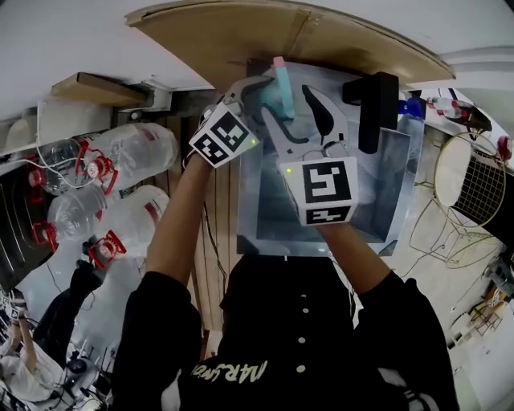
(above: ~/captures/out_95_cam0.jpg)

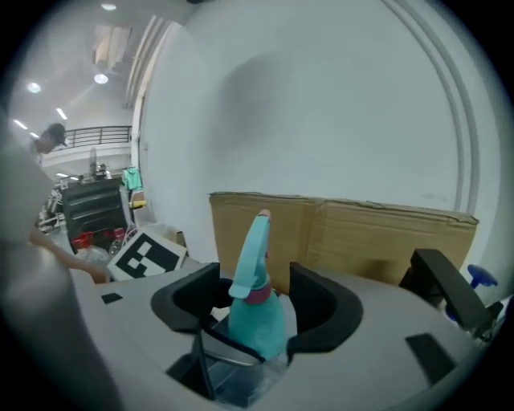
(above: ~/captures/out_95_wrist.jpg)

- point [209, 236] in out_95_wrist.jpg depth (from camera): 44 cm
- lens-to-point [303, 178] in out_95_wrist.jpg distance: 21 cm
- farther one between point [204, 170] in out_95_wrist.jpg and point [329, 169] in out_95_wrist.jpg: Point [204, 170] in out_95_wrist.jpg
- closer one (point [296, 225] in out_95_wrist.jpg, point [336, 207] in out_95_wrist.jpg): Point [336, 207] in out_95_wrist.jpg
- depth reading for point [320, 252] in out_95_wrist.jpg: 19 cm
